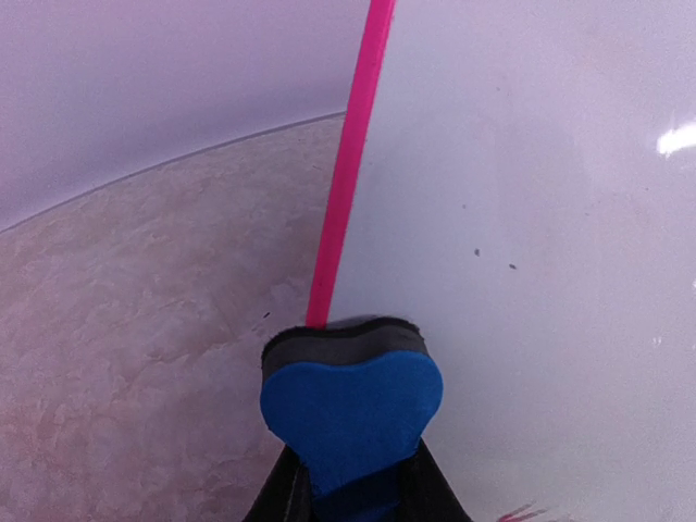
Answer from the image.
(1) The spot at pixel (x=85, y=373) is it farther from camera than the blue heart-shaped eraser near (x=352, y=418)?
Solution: yes
